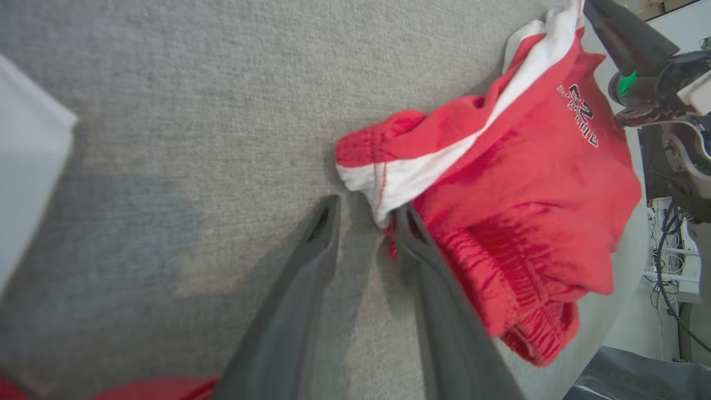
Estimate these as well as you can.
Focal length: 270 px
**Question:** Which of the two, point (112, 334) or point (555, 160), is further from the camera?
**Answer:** point (555, 160)

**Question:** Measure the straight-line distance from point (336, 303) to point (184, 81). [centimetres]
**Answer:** 8.4

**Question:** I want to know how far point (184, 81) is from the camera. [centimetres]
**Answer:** 7.3

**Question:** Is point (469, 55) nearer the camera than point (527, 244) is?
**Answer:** no

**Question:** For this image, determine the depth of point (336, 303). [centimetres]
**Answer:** 9.6

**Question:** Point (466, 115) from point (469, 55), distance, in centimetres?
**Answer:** 6.7

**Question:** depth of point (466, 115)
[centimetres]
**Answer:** 10.5

